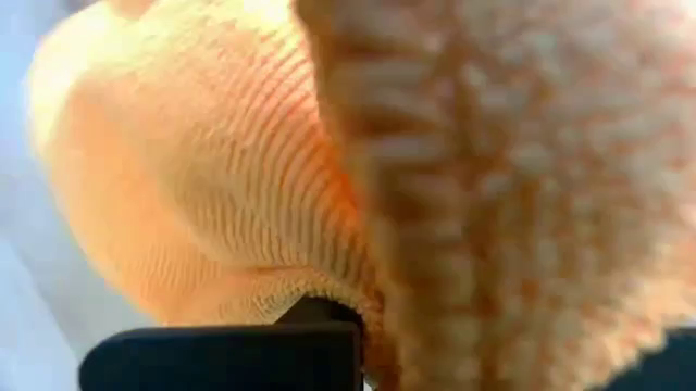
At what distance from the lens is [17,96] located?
0.491ft

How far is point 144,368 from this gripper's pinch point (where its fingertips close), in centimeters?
8.0

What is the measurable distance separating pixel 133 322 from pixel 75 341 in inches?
1.32

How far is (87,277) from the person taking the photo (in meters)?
0.15

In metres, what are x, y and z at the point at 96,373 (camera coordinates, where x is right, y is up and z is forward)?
(-0.026, -0.018, 0.036)

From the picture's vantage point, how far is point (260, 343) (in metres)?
0.04

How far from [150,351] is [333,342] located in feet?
0.06

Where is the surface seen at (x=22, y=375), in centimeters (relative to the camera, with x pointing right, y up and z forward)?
(-15.2, -8.4, 16.3)

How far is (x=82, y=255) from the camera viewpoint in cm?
15.0

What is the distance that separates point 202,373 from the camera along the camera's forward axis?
0.117ft

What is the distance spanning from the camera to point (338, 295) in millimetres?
68

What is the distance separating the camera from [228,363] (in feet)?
0.12

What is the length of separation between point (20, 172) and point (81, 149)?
0.10 metres

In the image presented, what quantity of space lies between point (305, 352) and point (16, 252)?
0.19 metres

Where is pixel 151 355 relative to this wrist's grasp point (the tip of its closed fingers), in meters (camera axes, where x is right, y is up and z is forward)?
(-0.030, 0.002, -0.074)

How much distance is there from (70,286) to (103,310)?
0.02 meters

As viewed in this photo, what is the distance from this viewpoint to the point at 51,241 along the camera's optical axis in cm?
15.3

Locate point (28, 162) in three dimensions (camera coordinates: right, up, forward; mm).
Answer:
(-139, 14, 152)

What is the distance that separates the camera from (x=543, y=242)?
0.06 metres
